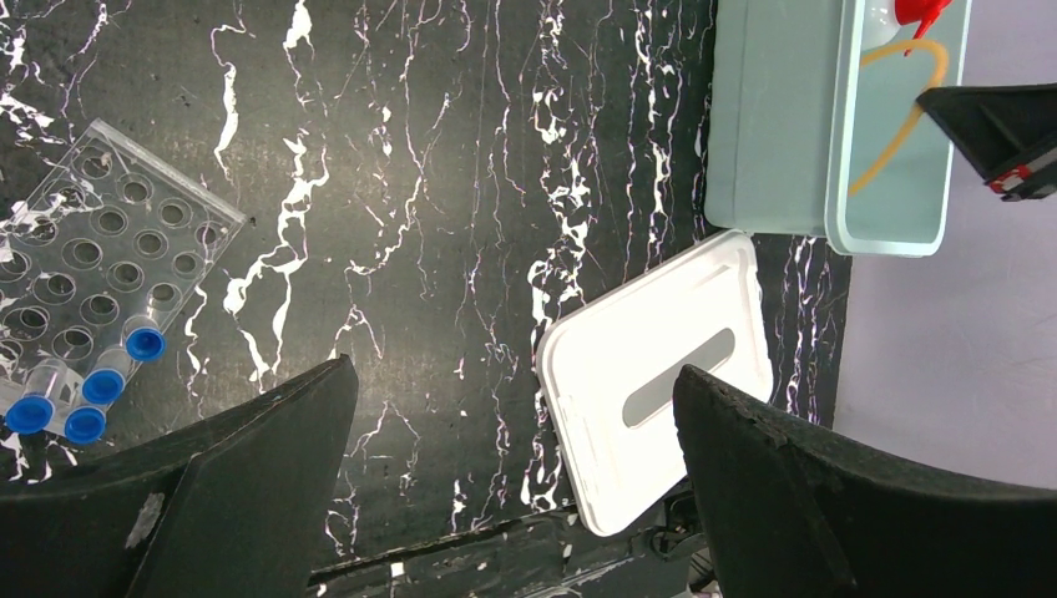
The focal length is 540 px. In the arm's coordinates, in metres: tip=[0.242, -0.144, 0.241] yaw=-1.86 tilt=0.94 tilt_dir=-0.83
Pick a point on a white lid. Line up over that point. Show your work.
White lid: pixel (681, 317)
Spot straight below the gripper: (302, 297)
Error right in the picture ≈ 0.339 m
Error up in the picture ≈ -0.036 m
Picture right, in the arm's axes = (cos(yaw), sin(yaw)) = (cos(-1.86), sin(-1.86)) = (-0.285, -0.958)
Picture up, in the arm's axes = (-sin(yaw), cos(yaw)) = (0.958, -0.285)
Move = error right × picture right + error up × picture up = 0.339 × (-0.285, -0.958) + (-0.036) × (0.958, -0.285) = (-0.131, -0.315) m
Goal = tip + move = (0.242, -0.144) + (-0.131, -0.315) = (0.111, -0.459) m
Distance to move = √((-0.131)² + (-0.315)²) = 0.341 m
Lined up before the move (within 0.02 m)? 0.341 ≥ 0.02, so no
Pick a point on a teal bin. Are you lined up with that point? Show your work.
Teal bin: pixel (809, 112)
Spot straight below the gripper: (302, 297)
Error right in the picture ≈ 0.366 m
Error up in the picture ≈ 0.139 m
Picture right, in the arm's axes = (cos(yaw), sin(yaw)) = (cos(-1.86), sin(-1.86)) = (-0.285, -0.958)
Picture up, in the arm's axes = (-sin(yaw), cos(yaw)) = (0.958, -0.285)
Move = error right × picture right + error up × picture up = 0.366 × (-0.285, -0.958) + 0.139 × (0.958, -0.285) = (0.029, -0.390) m
Goal = tip + move = (0.242, -0.144) + (0.029, -0.390) = (0.271, -0.534) m
Distance to move = √(0.029² + (-0.390)²) = 0.391 m
Lined up (within 0.02 m)? 0.391 ≥ 0.02, so no
